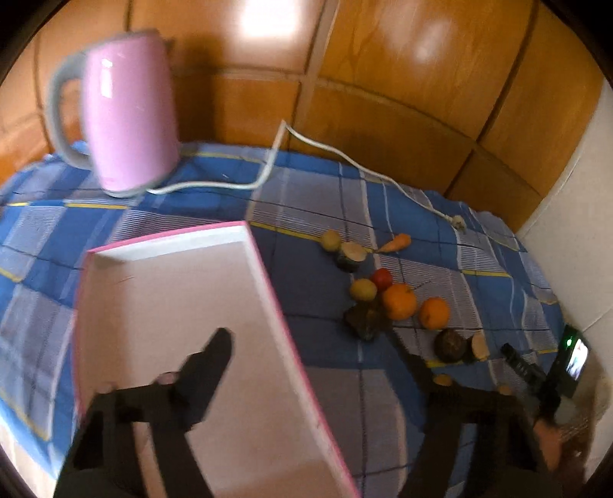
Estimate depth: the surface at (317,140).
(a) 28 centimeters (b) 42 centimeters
b
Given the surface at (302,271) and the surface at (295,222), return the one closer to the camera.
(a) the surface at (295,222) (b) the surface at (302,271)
b
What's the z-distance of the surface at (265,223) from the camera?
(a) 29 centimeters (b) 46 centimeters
a
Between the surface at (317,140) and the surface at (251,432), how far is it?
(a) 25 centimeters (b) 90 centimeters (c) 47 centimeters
c
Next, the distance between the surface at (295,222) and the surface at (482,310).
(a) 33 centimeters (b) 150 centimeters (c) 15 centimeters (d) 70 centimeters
a
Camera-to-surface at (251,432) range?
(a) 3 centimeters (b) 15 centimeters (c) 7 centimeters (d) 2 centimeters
b
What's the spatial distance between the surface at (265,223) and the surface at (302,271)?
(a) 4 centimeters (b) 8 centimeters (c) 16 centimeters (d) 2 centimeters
b
